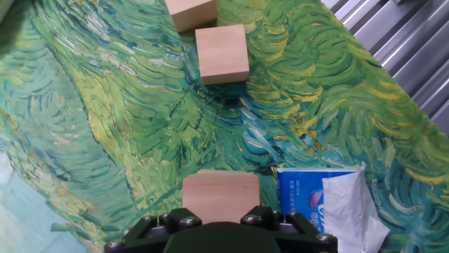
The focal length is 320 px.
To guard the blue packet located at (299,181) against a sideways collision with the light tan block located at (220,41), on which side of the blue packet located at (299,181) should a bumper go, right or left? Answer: left
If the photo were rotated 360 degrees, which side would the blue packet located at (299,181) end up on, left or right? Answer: right
